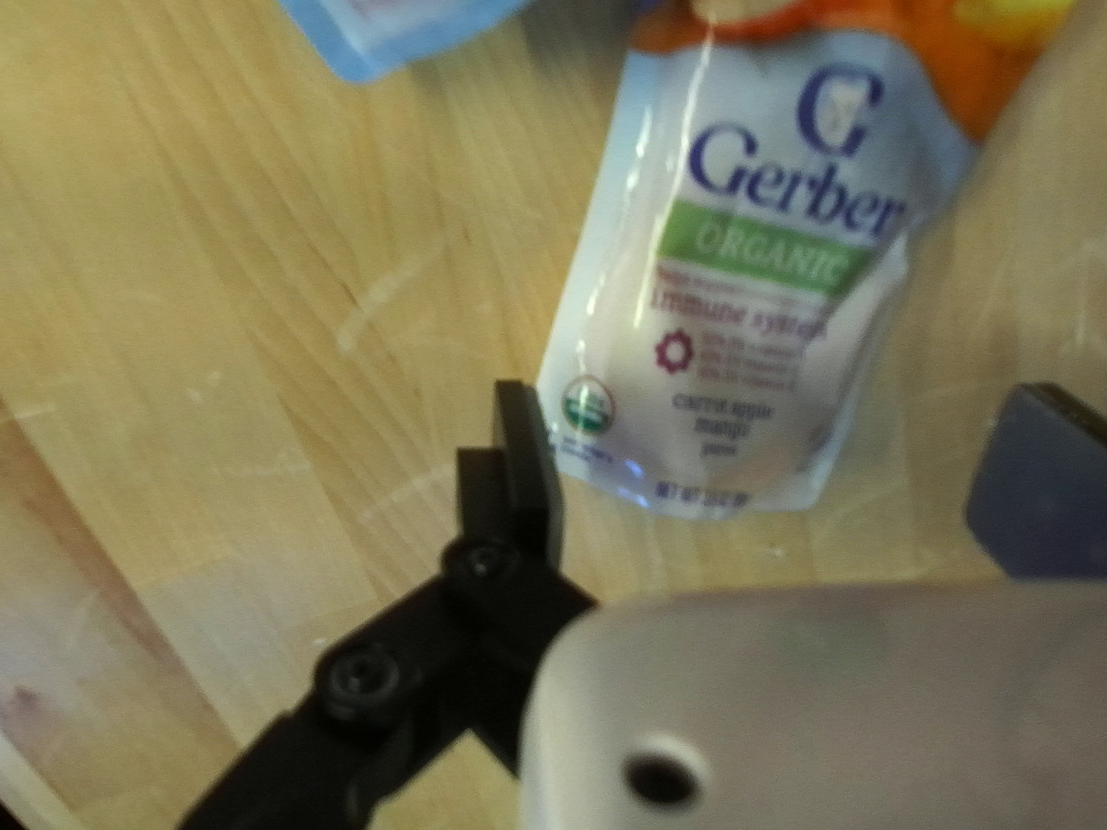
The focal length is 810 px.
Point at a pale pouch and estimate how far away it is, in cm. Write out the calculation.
Location: (730, 307)
Edge pixels: (611, 129), (905, 280)
Apparent size = √((905 - 611)² + (280 - 129)²) = 331 px
Actual size ≈ 6.8 cm
Depth = focal length × actual size / apparent size = 810 × 6.8 / 331 = 16.6 cm
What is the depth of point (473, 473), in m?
0.150
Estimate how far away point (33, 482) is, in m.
0.188
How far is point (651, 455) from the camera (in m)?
0.173
